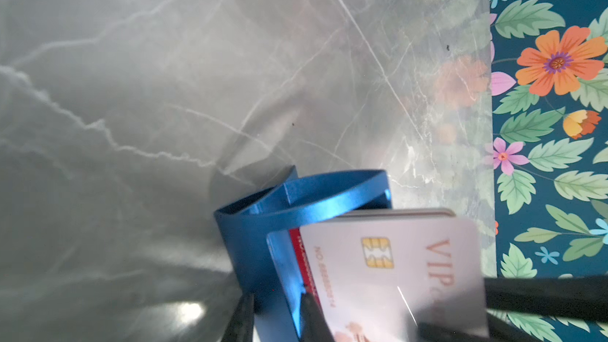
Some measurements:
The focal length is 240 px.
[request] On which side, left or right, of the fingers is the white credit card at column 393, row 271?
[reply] right
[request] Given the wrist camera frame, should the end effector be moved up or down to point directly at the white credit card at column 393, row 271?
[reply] up
